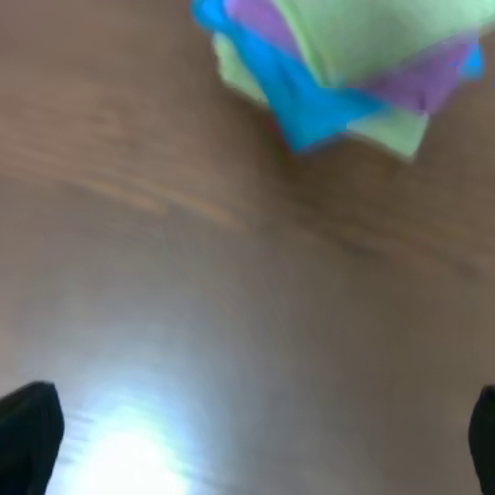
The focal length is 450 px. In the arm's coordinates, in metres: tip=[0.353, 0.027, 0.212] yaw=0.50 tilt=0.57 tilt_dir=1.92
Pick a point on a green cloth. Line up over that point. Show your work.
Green cloth: at (393, 128)
Where the gripper would land: (229, 331)
Error right in the image ≈ 0.114 m
Error up in the image ≈ 0.145 m
Image right, in the arm's axes = (cos(yaw), sin(yaw)) = (cos(0.50), sin(0.50)) = (0.878, 0.479)
Image up, in the arm's axes = (-sin(yaw), cos(yaw)) = (-0.479, 0.878)
Move = error right × image right + error up × image up = 0.114 × (0.878, 0.479) + 0.145 × (-0.479, 0.878) = (0.031, 0.182) m
Goal = tip + move = (0.353, 0.027) + (0.031, 0.182) = (0.384, 0.209) m
Length of the move = √(0.031² + 0.182²) = 0.185 m
Lined up already (within 0.02 m)? 0.185 ≥ 0.02, so no
